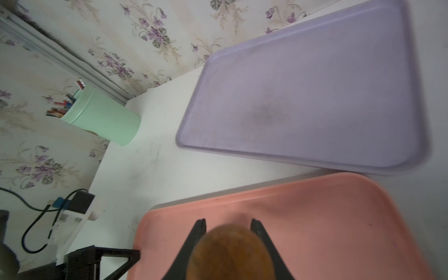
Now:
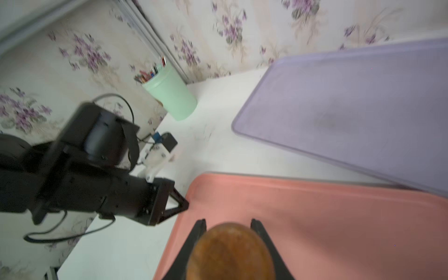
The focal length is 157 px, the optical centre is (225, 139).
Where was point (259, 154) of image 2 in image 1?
[206, 166]
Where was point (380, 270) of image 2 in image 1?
[327, 266]
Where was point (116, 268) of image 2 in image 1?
out of view
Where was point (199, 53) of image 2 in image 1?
[129, 63]
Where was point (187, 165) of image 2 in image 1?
[138, 197]
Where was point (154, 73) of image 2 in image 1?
[71, 102]
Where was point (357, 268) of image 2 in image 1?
[308, 271]
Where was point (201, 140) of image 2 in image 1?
[149, 163]
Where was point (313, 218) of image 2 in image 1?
hidden
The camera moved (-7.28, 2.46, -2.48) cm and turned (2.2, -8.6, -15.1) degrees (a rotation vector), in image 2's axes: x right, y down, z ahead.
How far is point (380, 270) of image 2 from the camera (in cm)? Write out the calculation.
Match in image 1: (327, 266)
Lens distortion: small, but non-square pixels can throw off triangulation
Depth ≈ 16.5 cm
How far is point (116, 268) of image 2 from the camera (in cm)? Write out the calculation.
Match in image 1: out of view, so can't triangulate
Depth ≈ 33.3 cm
